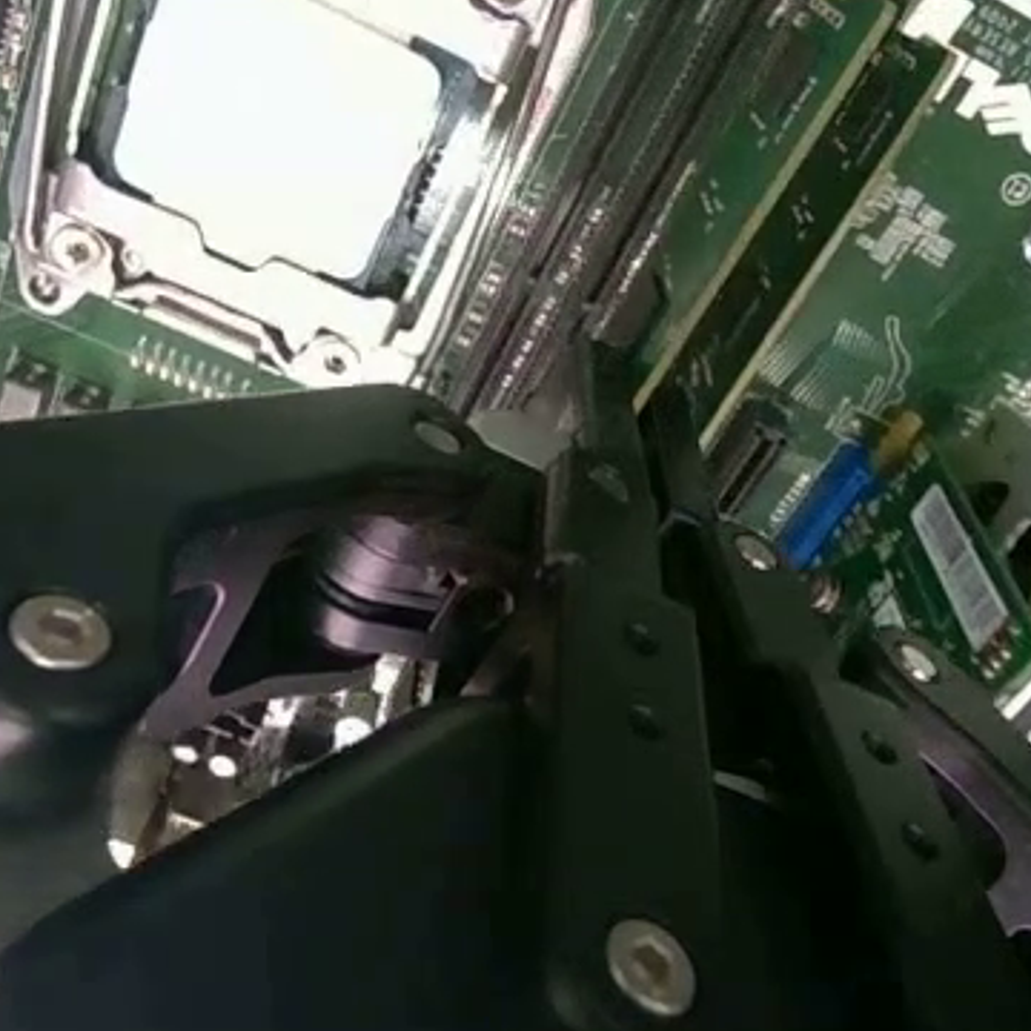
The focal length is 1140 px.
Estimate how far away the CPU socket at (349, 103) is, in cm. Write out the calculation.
True size ≈ 7.6 cm
Edges: (52, 39), (534, 144)
Apparent size = √((534 - 52)² + (144 - 39)²) = 493 px
Distance = focal length · true size / apparent size = 1140 · 7.6 / 493 = 17.6 cm
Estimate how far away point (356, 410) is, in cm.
11.7
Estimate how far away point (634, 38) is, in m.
0.171
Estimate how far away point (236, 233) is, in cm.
18.5
